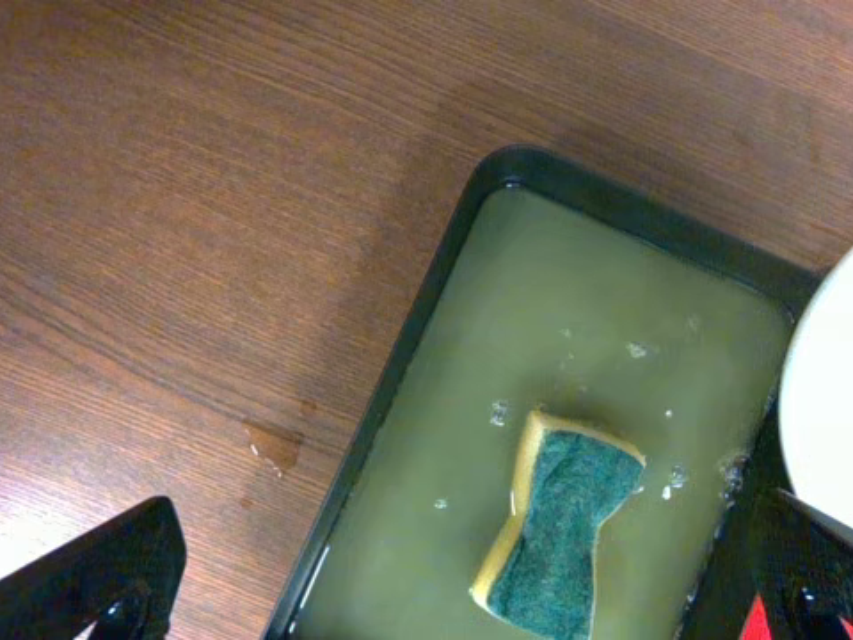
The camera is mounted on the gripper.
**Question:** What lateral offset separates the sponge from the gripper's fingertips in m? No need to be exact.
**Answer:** Right: 0.05 m

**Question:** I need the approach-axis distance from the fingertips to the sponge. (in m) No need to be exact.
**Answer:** Approximately 0.13 m

